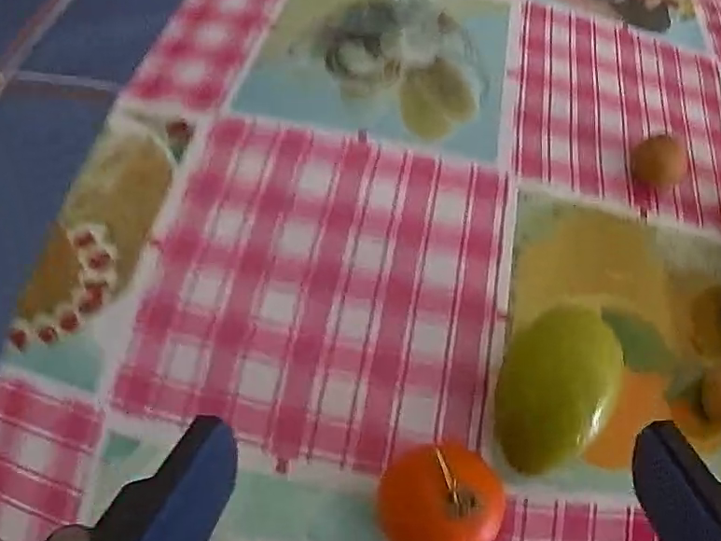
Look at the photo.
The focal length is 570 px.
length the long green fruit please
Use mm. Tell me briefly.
It comes to about 53 millimetres.
